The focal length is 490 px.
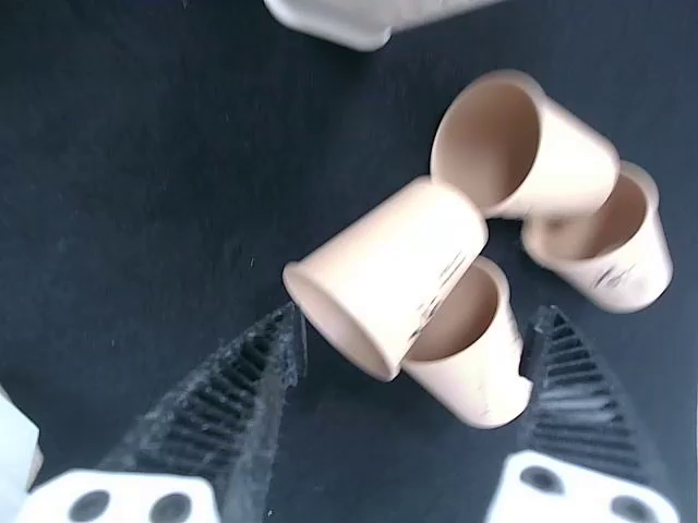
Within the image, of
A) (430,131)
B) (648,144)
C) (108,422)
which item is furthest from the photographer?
(648,144)

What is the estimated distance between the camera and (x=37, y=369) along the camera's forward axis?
226 mm

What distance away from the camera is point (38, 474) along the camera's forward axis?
235mm

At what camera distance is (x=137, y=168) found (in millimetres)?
226

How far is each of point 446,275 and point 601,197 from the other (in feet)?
0.394

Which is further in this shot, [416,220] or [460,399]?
[460,399]

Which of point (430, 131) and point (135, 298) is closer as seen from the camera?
point (135, 298)

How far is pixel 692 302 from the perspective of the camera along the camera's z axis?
1.402 ft

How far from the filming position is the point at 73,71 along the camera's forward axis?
208 mm

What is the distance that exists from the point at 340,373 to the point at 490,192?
13.5 centimetres

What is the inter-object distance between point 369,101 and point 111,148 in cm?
13.0

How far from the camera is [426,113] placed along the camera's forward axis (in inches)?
11.08

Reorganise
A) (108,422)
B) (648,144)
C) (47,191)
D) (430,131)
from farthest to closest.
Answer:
(648,144) → (430,131) → (108,422) → (47,191)

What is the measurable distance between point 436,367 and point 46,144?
201 millimetres

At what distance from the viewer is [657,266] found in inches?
11.66

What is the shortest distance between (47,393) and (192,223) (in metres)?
0.102

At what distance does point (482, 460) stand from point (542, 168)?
0.744 feet

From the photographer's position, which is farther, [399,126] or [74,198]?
[399,126]

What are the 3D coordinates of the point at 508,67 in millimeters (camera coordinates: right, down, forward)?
(99, -112, 298)

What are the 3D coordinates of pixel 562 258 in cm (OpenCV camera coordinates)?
(13.3, 0.3, 30.3)

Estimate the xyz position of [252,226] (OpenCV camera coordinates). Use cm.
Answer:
(-4.6, -1.5, 25.3)

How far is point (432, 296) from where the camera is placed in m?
0.218

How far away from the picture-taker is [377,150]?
27.4cm
